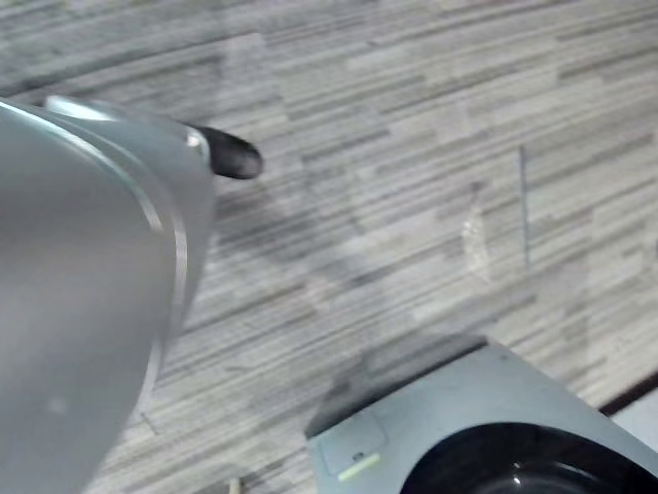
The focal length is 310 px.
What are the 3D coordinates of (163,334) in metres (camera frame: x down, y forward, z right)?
(0.032, 0.122, -0.069)

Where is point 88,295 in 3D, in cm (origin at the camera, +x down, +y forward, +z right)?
(1.2, 9.1, -7.4)

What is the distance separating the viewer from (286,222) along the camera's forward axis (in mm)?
586

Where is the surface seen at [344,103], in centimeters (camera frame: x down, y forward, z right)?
(-27.8, 57.5, 1.2)

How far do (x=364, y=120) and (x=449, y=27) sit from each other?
0.764 feet

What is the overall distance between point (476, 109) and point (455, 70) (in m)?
0.091

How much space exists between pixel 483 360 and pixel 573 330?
32.2cm

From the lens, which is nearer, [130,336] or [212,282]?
[130,336]

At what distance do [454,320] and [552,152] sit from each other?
457 millimetres

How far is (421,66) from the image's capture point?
59.1 centimetres

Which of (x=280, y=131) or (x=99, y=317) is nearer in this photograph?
(x=99, y=317)

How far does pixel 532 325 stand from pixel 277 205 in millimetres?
722

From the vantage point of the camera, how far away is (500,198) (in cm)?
71.1

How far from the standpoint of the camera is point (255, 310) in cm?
61.1

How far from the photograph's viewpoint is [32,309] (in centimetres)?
7.6

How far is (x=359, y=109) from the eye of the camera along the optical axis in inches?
23.08

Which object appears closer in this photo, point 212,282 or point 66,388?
point 66,388

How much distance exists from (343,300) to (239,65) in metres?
0.464

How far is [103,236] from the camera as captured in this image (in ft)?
0.333

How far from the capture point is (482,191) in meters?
0.695

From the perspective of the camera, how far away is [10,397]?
71 mm
